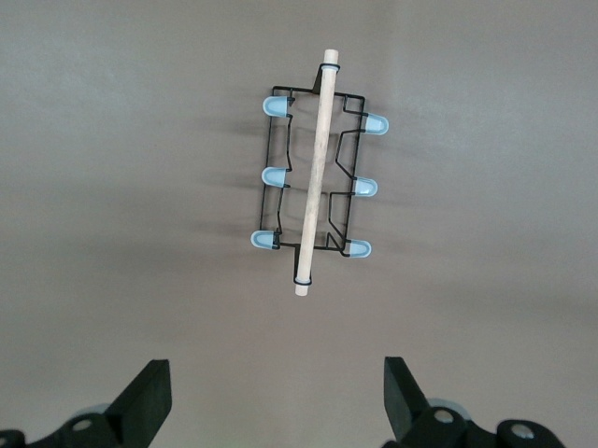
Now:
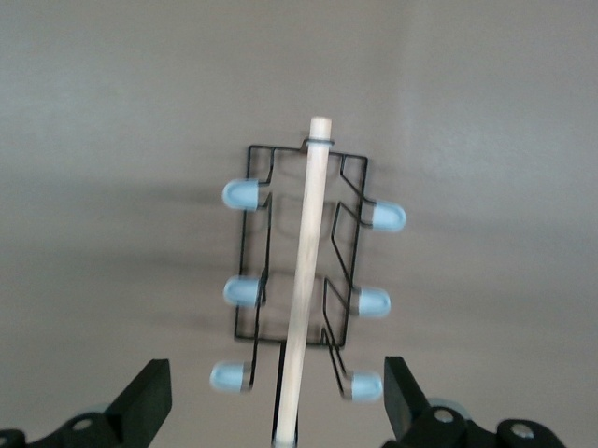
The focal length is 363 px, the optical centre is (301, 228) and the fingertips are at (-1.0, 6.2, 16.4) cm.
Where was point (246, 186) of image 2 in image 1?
[278, 100]
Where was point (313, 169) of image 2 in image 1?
[325, 84]
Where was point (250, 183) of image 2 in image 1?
[282, 98]
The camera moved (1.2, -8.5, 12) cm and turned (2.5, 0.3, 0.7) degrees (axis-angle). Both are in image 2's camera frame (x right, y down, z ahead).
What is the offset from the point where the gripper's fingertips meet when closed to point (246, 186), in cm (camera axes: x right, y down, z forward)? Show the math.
In image 1: (278, 100)
Lens distortion: small
Without the rotation = (278, 100) rotated by (-2.5, -0.3, -0.7) degrees = (275, 118)
Parallax in y = 118 − 186 = -68 px
Pixels from centre = 118 − 228 = -110 px
Depth = (focal length × move down − pixels from centre × move ahead) ÷ parallax = (363 × (-8.5) − (-110) × 12) ÷ (-68) = (-3085.5 − (-1320)) ÷ (-68) = -1765.5 ÷ (-68) = 26.0 cm
Right of the camera = (x − centre x) × depth ÷ focal length = (246 − 301) × 26.0 ÷ 363 = -3.9 cm
Down from the camera = (y − centre y) × depth ÷ focal length = (186 − 228) × 26.0 ÷ 363 = -3.0 cm
From the fingertips = (right, down, depth) − fingertips = (-3.9, -3.0, 26.0) − (-1.0, 6.2, 16.4) = (-2.9, -9.2, 9.6) cm
Between the fingers? no
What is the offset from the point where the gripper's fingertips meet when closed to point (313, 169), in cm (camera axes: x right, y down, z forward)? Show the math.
In image 1: (325, 84)
Lens distortion: small
Without the rotation = (325, 84) rotated by (-2.5, -0.3, -0.7) degrees = (321, 102)
Parallax in y = 102 − 169 = -67 px
Pixels from centre = 102 − 228 = -126 px
Depth = (focal length × move down − pixels from centre × move ahead) ÷ parallax = (363 × (-8.5) − (-126) × 12) ÷ (-67) = (-3085.5 − (-1512)) ÷ (-67) = -1573.5 ÷ (-67) = 23.5 cm
Right of the camera = (x − centre x) × depth ÷ focal length = (313 − 301) × 23.5 ÷ 363 = 0.8 cm
Down from the camera = (y − centre y) × depth ÷ focal length = (169 − 228) × 23.5 ÷ 363 = -3.8 cm
From the fingertips = (right, down, depth) − fingertips = (0.8, -3.8, 23.5) − (-1.0, 6.2, 16.4) = (1.8, -10.0, 7.1) cm
Between the fingers? no
